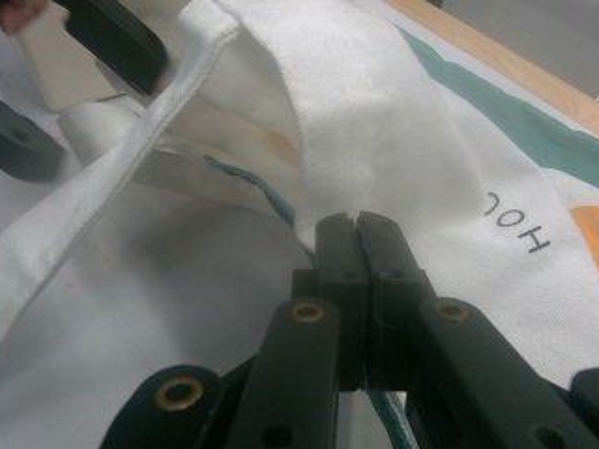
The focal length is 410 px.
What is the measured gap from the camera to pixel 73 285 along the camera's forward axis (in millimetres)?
217

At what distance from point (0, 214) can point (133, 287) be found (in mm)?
94

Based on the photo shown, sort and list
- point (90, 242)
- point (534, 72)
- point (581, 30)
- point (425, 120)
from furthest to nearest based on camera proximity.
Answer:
point (581, 30)
point (534, 72)
point (90, 242)
point (425, 120)

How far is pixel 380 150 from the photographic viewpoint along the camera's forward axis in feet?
0.413

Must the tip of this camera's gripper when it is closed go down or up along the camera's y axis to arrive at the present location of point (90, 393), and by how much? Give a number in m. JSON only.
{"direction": "down", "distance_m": 0.069}

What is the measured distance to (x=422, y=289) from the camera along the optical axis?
7.5cm

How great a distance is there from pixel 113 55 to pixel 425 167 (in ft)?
0.420

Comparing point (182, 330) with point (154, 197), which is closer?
point (182, 330)

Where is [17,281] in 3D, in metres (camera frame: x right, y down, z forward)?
(-0.079, 0.016, 0.117)

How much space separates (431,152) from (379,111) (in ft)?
0.116

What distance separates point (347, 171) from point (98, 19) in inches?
4.46

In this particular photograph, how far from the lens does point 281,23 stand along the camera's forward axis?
0.380ft

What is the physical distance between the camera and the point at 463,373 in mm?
54

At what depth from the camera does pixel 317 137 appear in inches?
4.25

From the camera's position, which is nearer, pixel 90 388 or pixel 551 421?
pixel 551 421

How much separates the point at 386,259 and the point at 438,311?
0.059ft

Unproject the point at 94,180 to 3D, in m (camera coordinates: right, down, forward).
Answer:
(-0.053, -0.011, 0.108)

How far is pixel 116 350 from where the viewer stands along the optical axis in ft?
0.649

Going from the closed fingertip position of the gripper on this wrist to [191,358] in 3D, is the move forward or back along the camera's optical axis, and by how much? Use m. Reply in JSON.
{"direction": "forward", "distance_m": 0.087}

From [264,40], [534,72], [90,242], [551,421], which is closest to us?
[551,421]

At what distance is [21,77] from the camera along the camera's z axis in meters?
0.314

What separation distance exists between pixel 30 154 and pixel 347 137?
10.0cm

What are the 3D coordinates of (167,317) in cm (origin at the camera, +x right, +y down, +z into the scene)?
(-6.7, 4.7, 21.0)

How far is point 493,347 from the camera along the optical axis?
0.059 m

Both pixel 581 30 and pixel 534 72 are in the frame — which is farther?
pixel 581 30

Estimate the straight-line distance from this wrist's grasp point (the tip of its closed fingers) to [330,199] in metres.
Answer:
0.019

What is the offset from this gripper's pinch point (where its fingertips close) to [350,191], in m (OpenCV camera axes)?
(0.002, -0.017, 0.015)
